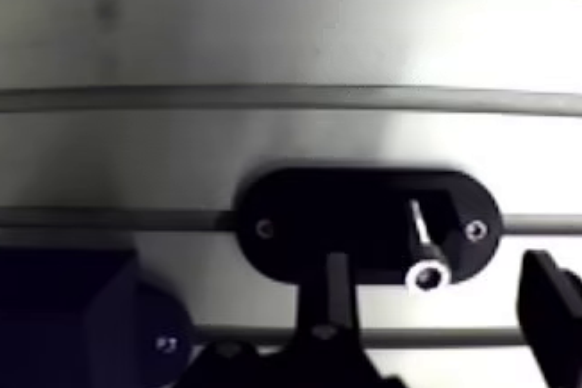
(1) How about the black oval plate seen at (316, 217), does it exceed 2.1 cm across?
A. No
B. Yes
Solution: B
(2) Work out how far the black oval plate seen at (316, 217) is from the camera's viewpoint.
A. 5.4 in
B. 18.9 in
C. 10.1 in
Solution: C
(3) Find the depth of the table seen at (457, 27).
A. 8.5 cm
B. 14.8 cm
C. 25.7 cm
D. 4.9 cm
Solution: C
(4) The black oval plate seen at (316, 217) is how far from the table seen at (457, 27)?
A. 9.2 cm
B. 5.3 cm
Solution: A
